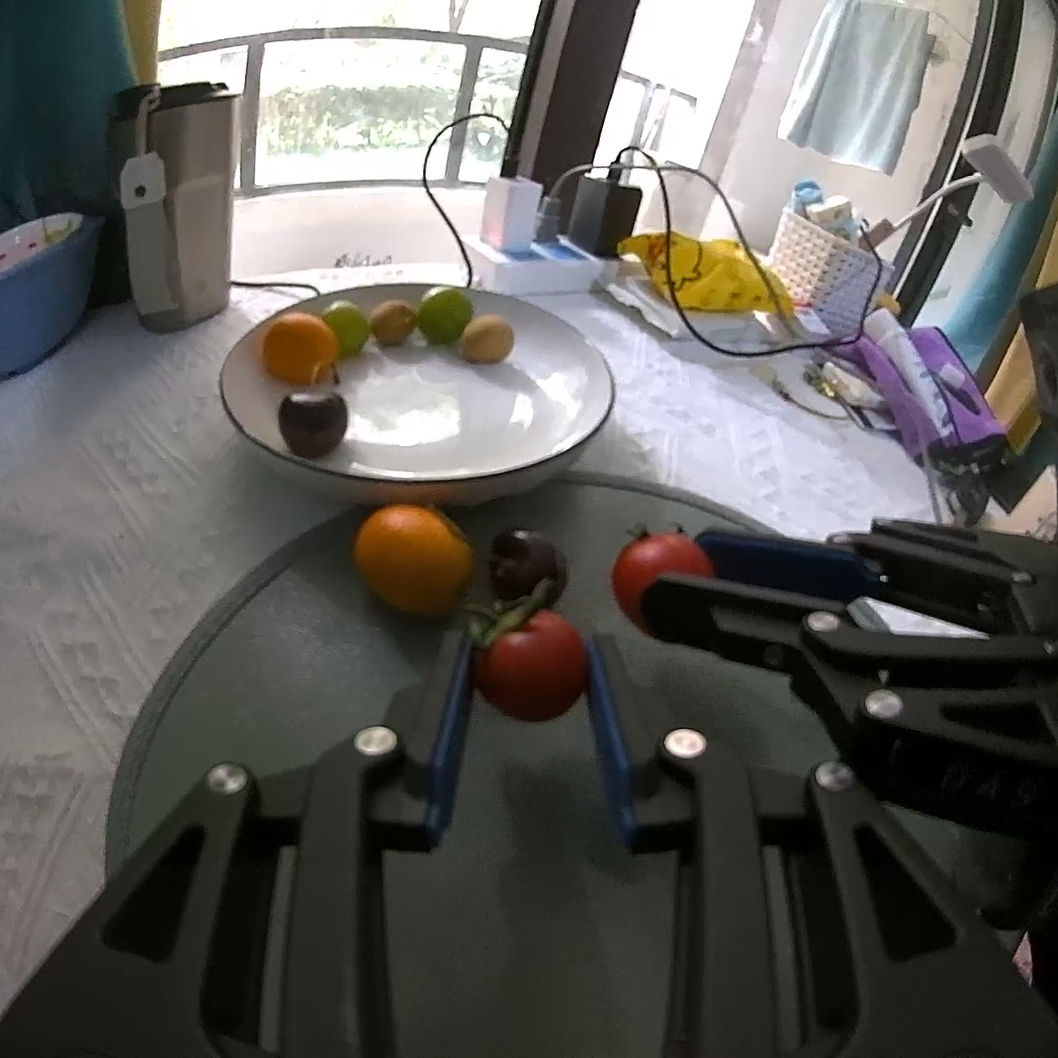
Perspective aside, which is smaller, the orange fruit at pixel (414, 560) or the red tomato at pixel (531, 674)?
The red tomato.

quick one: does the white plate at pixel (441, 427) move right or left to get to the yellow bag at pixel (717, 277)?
Right.

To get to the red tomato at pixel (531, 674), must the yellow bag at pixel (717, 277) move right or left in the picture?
Left.

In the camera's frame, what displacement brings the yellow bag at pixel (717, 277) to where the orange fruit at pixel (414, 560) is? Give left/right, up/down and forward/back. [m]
Left 0.170 metres / down 0.190 metres / back 0.176 metres.

